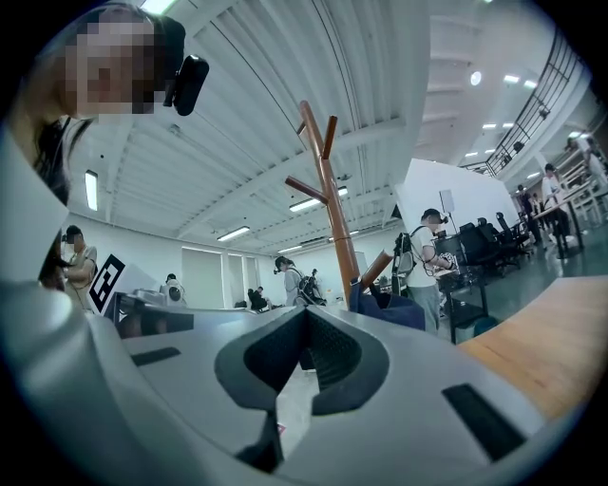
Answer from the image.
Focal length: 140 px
Give me the depth of point [409, 140]. (in feet) Use a full sentence.
The z-distance from the camera to point [409, 140] is 5.2 feet.
Give me the depth of point [318, 218]. (in feet) Use a full sentence.
The z-distance from the camera to point [318, 218] is 14.0 feet.
Give me the depth of point [406, 285]. (in feet) Use a full sentence.
The z-distance from the camera to point [406, 285] is 4.2 feet.
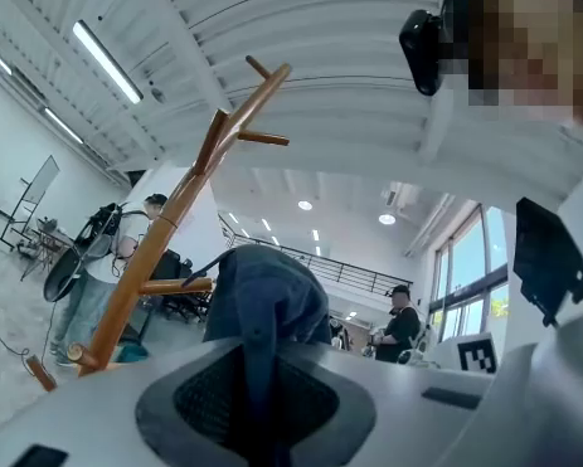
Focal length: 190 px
Give me the depth of point [174, 110]. (in feet) Use a full sentence.
The z-distance from the camera to point [174, 110] is 6.6 feet.
Give me the depth of point [321, 118]. (in feet) Use a full sentence.
The z-distance from the camera to point [321, 118] is 5.8 feet.
Give me the depth of point [324, 78]. (in feet) Use a full sentence.
The z-distance from the camera to point [324, 78] is 4.6 feet.
